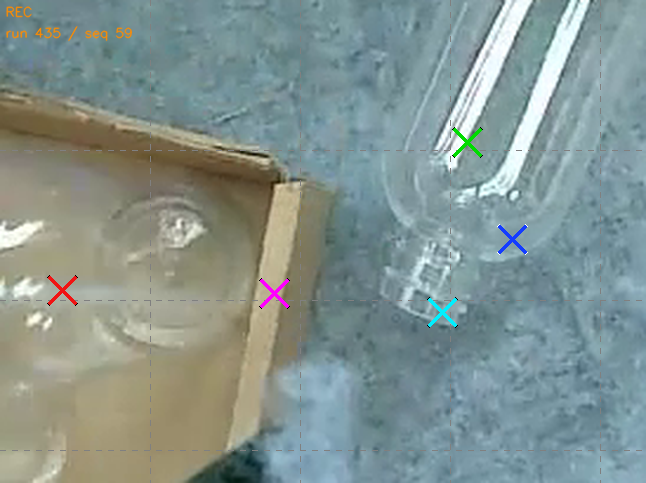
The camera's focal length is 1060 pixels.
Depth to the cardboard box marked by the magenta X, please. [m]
0.210m

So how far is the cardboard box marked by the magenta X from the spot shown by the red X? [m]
0.074m

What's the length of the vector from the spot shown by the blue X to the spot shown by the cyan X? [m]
0.023m

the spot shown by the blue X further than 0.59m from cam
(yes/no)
no

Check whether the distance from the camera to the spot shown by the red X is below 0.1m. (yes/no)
no

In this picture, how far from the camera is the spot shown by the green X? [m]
0.242m

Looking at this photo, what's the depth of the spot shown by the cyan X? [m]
0.243m

